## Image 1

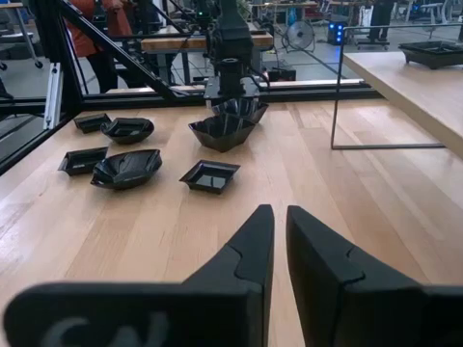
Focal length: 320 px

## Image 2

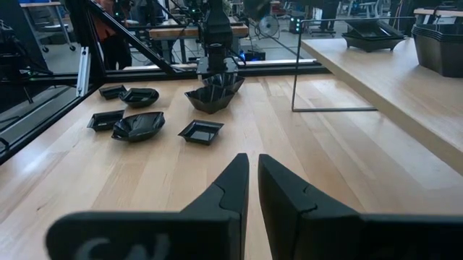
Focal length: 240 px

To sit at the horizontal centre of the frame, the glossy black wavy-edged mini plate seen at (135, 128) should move right.
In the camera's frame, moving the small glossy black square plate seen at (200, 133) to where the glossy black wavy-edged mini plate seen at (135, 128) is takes 116 millimeters to the left, 8 millimeters up and 5 millimeters back.
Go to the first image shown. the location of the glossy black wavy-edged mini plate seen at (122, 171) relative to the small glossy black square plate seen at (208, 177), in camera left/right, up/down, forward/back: 116 millimeters to the left, 8 millimeters up and 5 millimeters back
